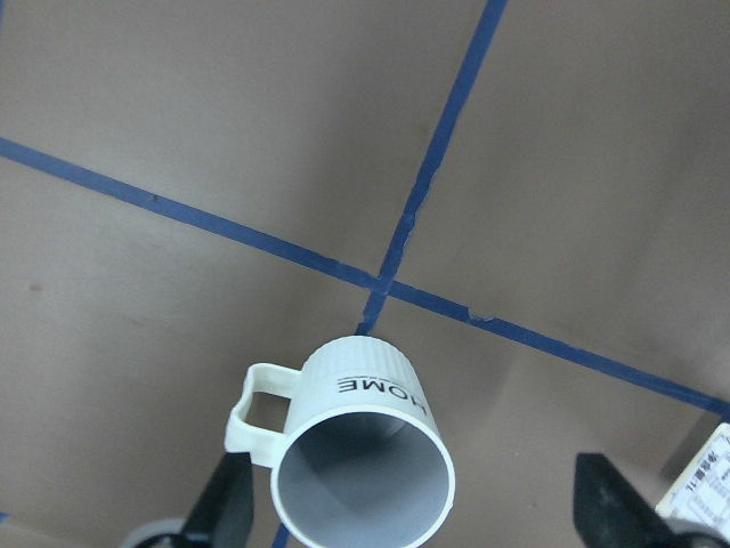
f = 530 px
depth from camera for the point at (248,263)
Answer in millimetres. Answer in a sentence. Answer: Looking through the camera, the point at (248,263) is about 308 mm away.
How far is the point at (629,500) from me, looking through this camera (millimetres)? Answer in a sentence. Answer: The point at (629,500) sits 118 mm from the camera.
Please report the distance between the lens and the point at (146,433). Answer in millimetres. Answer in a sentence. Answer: From the viewpoint of this photo, the point at (146,433) is 334 mm away.
